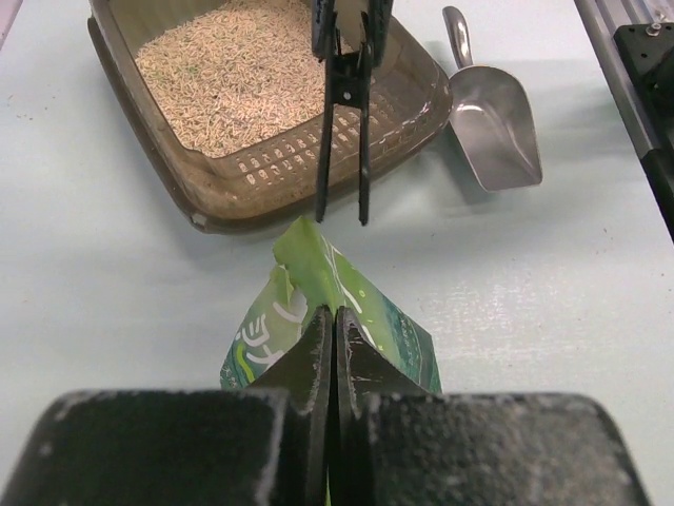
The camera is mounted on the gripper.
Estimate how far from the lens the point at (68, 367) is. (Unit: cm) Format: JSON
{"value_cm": 33.3}
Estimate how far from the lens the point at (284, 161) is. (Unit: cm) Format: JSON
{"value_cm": 32.5}
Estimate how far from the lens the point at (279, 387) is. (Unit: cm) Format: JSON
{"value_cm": 7.9}
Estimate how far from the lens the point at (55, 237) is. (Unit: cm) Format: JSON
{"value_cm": 38.4}
